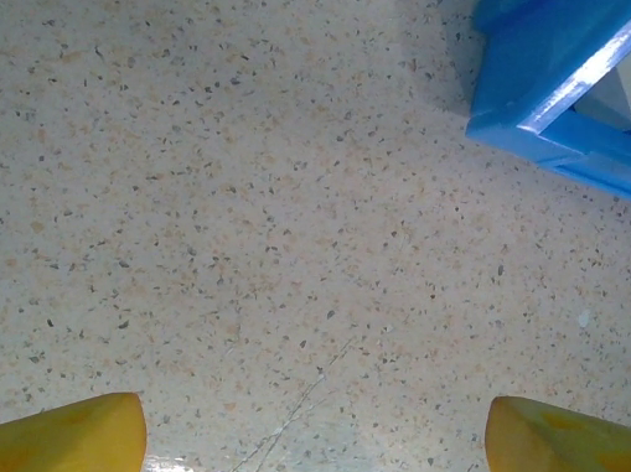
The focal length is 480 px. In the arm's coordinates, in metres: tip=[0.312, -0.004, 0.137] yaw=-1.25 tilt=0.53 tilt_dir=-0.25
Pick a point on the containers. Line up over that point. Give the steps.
Containers: at (580, 72)
Going straight down, the gripper lands at: (228, 312)
Gap right in the image ≈ 0.108 m
Gap up in the image ≈ 0.091 m
Image right, in the arm's axes = (cos(yaw), sin(yaw)) = (cos(-1.25), sin(-1.25)) = (0.315, -0.949)
Image up, in the arm's axes = (-sin(yaw), cos(yaw)) = (0.949, 0.315)
Move = gap right × image right + gap up × image up = 0.108 × (0.315, -0.949) + 0.091 × (0.949, 0.315) = (0.120, -0.074) m
New position = tip + move = (0.312, -0.004) + (0.120, -0.074) = (0.432, -0.078) m
Distance to move = √(0.120² + (-0.074)²) = 0.141 m
Lined up already (within 0.02 m)? 0.141 ≥ 0.02, so no
